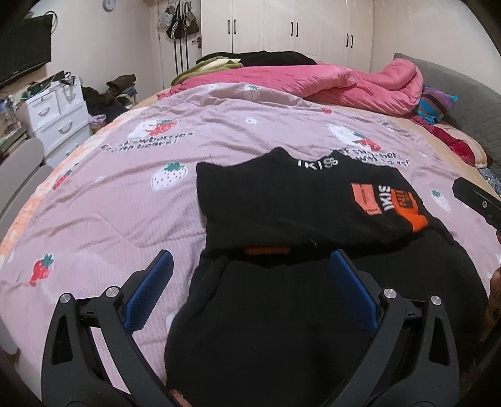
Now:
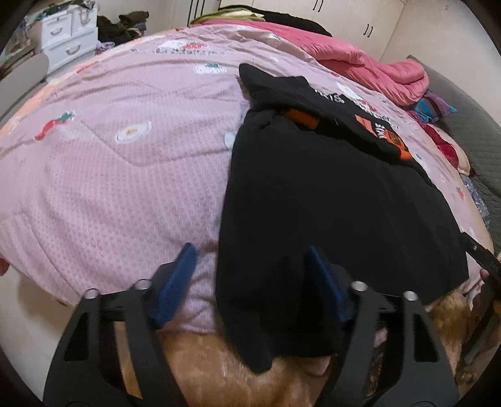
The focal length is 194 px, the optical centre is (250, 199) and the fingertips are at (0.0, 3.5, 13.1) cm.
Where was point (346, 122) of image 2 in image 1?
[331, 233]
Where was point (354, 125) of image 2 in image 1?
[346, 221]
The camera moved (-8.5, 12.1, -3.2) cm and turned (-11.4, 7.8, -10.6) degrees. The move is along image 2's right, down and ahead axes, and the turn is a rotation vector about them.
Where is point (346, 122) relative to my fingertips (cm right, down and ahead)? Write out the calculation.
In image 1: (331, 233)
Lens distortion: too large to triangulate
Depth ≈ 24.3 cm
Right of the camera ≈ 14.2 cm
Down from the camera ≈ -11.3 cm
From the fingertips = (right, down, depth) − fingertips = (14.2, -11.3, 24.3) − (0.0, 3.5, 13.1) = (14.2, -14.8, 11.2) cm
If I closed now, would that point be between the fingertips? no
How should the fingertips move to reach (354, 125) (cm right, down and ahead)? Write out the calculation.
In image 1: (346, 221)
Lens distortion: too large to triangulate
Depth ≈ 25.7 cm
Right of the camera ≈ 16.5 cm
Down from the camera ≈ -11.7 cm
From the fingertips = (right, down, depth) − fingertips = (16.5, -11.7, 25.7) − (0.0, 3.5, 13.1) = (16.5, -15.2, 12.6) cm
If I closed now, would that point be between the fingertips? no
